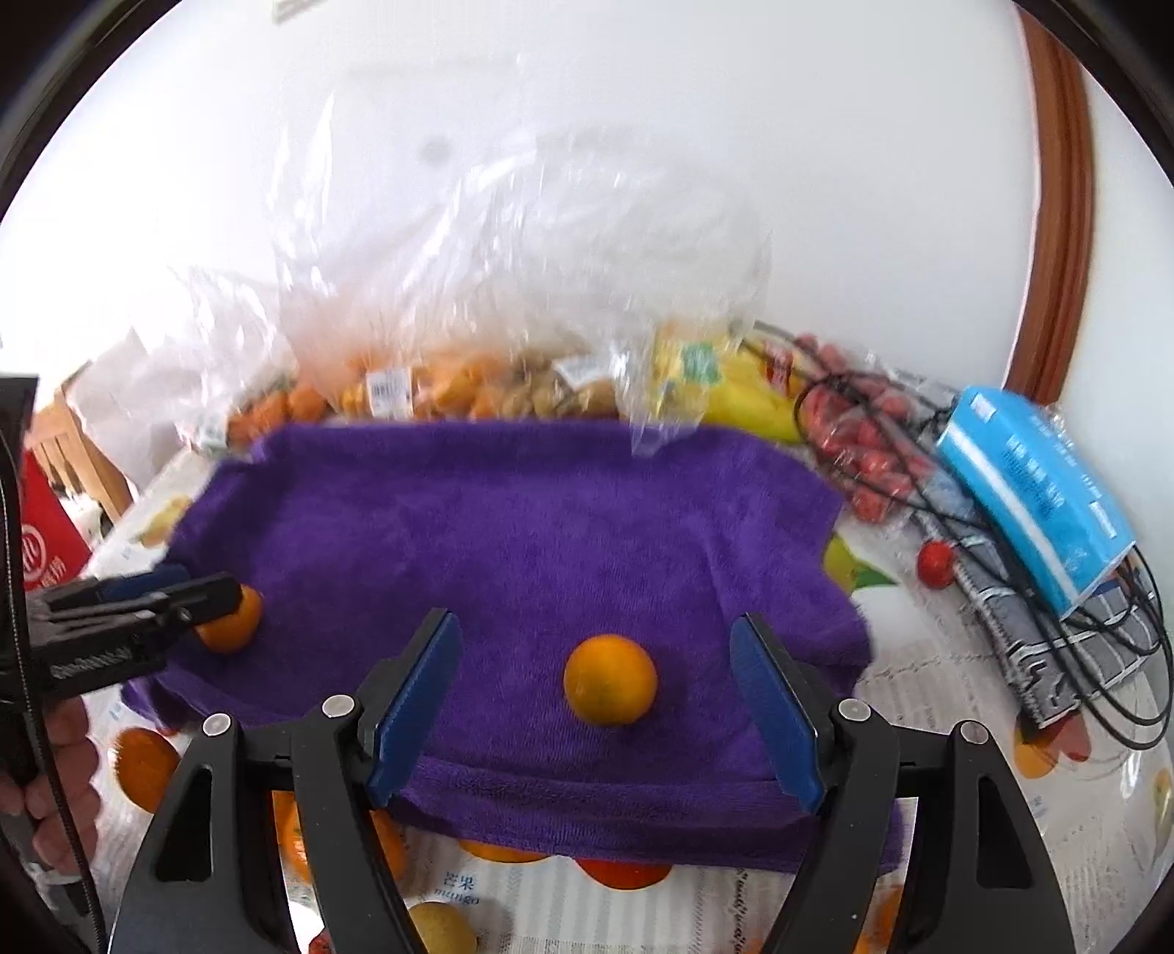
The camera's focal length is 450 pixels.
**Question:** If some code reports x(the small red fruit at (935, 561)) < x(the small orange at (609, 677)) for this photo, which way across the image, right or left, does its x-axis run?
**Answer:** Left.

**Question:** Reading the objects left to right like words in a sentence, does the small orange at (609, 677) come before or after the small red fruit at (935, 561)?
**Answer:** Before.

